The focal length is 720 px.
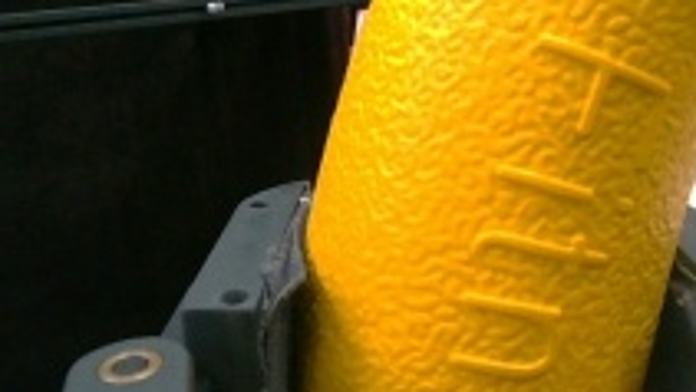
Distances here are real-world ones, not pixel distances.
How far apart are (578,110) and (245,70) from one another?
1335 mm

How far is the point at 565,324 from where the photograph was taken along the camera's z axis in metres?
0.07

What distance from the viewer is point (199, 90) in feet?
4.30

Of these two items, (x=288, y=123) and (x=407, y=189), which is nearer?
(x=407, y=189)

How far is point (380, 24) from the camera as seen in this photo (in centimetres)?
7.4

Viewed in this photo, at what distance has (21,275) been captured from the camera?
1200 millimetres

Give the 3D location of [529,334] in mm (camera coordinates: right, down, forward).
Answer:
(18, 14, 69)

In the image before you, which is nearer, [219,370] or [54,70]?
[219,370]

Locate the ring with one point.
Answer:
[512,215]

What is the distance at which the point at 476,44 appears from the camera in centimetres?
6.5

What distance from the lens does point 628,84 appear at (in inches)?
2.50

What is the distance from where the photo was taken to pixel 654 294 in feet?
0.24

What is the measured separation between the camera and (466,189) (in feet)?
0.22

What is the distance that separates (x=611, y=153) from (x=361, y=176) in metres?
0.03

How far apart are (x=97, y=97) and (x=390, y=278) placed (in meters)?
1.22

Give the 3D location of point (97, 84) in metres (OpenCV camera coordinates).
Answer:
(-0.407, -0.184, 1.207)

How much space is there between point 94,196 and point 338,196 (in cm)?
123.5

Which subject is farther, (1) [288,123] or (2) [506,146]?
(1) [288,123]
